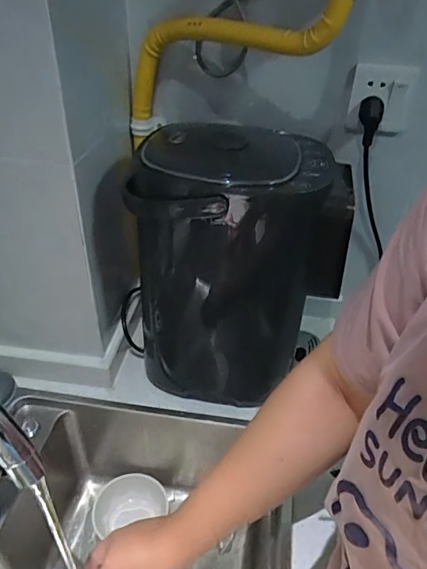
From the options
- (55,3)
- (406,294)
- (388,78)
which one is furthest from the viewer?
(388,78)

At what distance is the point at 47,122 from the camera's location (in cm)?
50.8

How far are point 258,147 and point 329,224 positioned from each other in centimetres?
13.4

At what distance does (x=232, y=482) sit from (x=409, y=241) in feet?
0.933

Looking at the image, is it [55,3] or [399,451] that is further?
[55,3]

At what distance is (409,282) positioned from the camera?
1.024 ft

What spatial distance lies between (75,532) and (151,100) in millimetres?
679

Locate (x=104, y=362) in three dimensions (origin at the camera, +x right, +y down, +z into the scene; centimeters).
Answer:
(-16.7, 12.0, 70.8)

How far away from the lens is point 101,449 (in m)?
0.748

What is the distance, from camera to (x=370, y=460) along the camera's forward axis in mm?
259

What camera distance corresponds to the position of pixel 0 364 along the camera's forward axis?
727mm

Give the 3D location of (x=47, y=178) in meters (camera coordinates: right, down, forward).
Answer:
(-0.198, -0.126, 0.570)

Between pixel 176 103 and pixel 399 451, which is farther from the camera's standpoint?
pixel 176 103

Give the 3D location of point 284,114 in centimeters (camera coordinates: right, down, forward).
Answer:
(10.6, -24.8, 68.3)

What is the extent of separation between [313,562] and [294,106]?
0.607m

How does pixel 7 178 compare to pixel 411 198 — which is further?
pixel 411 198

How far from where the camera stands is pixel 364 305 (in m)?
0.367

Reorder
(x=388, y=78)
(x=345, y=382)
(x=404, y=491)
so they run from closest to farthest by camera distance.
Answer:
1. (x=404, y=491)
2. (x=345, y=382)
3. (x=388, y=78)

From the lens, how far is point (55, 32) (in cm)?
61.2

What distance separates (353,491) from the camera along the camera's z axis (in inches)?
10.92

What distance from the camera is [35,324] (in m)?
0.739

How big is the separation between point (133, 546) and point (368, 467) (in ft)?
1.047

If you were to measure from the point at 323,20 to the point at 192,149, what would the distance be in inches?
7.95
